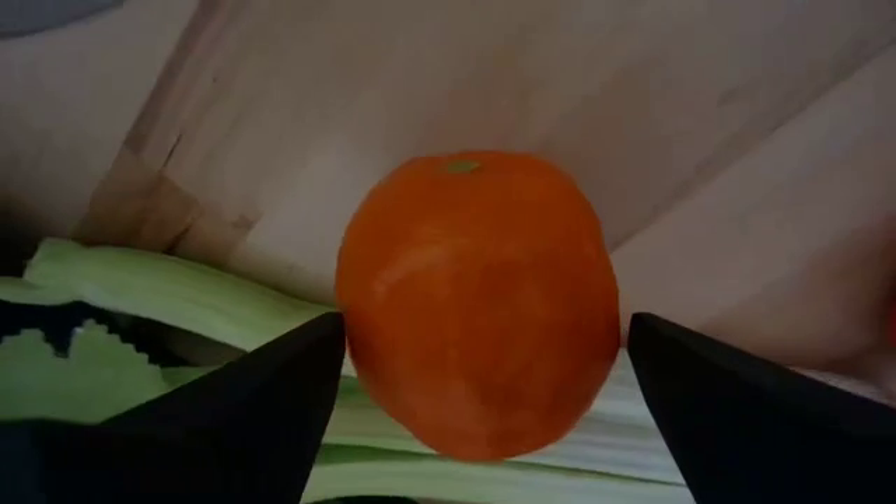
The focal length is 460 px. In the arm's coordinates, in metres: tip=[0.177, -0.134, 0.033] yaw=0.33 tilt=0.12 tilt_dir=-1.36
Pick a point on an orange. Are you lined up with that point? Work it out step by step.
Orange: at (476, 303)
Spot straight below the gripper: (492, 335)
Gap right in the picture ≈ -0.005 m
Gap up in the picture ≈ 0.016 m
Picture right, in the arm's axes = (cos(yaw), sin(yaw)) = (cos(0.33), sin(0.33)) = (0.946, 0.324)
Picture up, in the arm's axes = (-sin(yaw), cos(yaw)) = (-0.324, 0.946)
Move = gap right × picture right + gap up × picture up = -0.005 × (0.946, 0.324) + 0.016 × (-0.324, 0.946) = (-0.010, 0.014) m
Goal = tip + move = (0.177, -0.134) + (-0.010, 0.014) = (0.167, -0.120) m
Length of the move = √((-0.010)² + 0.014²) = 0.017 m
Lined up (within 0.02 m)? 0.017 < 0.02, so yes
